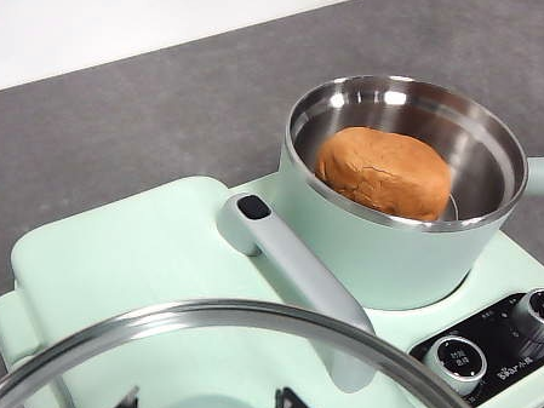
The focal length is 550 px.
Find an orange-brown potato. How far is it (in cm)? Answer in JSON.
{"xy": [383, 172], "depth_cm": 35.7}
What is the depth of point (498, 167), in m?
0.382
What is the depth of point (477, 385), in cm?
34.6
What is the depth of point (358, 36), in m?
0.735
